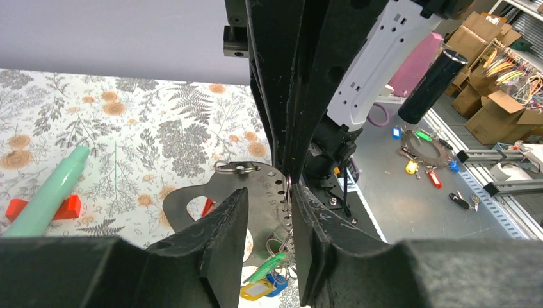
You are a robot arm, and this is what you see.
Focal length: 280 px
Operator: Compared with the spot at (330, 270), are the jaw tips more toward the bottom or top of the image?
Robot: Top
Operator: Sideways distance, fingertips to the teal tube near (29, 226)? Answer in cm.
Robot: Left by 30.4 cm
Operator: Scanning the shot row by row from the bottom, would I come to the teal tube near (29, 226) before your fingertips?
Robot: Yes
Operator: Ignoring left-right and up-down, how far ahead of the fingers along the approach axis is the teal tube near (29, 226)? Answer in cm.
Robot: Approximately 7.1 cm
